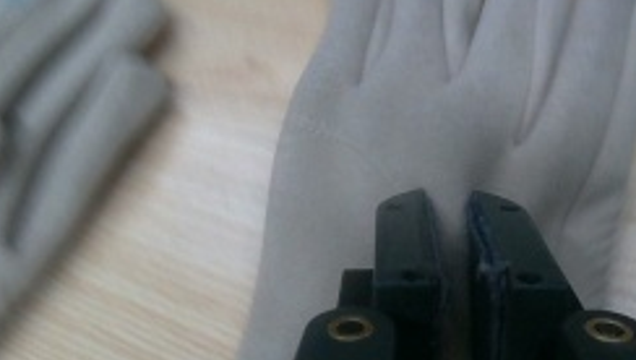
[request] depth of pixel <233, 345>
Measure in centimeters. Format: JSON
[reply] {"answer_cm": 12.3}
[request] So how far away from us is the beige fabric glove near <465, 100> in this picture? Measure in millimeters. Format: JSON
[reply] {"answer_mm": 105}
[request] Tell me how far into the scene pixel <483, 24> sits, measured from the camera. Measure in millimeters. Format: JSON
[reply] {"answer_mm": 122}
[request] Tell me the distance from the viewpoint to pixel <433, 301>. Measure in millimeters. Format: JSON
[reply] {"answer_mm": 69}
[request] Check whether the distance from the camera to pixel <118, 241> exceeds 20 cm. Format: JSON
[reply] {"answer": false}
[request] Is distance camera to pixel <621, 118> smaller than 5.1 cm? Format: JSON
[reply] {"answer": false}
